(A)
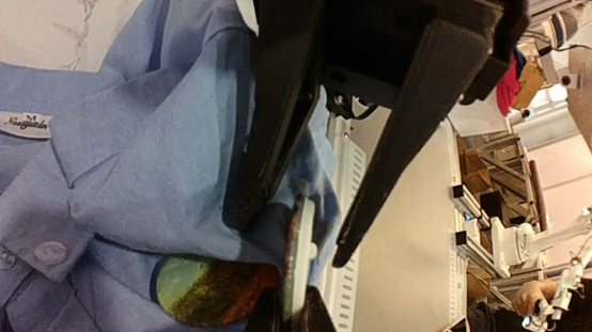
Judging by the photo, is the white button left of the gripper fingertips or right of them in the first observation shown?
left
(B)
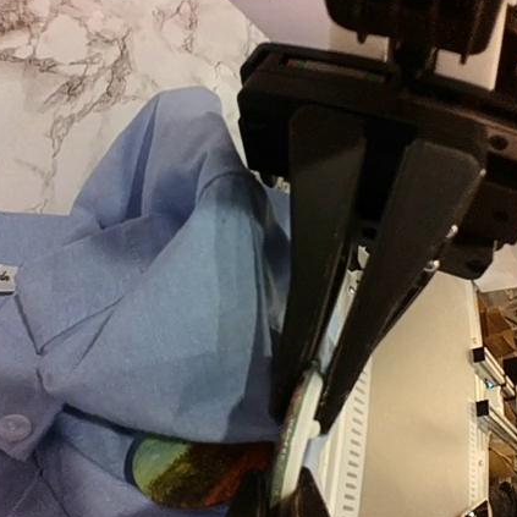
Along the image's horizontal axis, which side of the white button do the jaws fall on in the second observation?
right
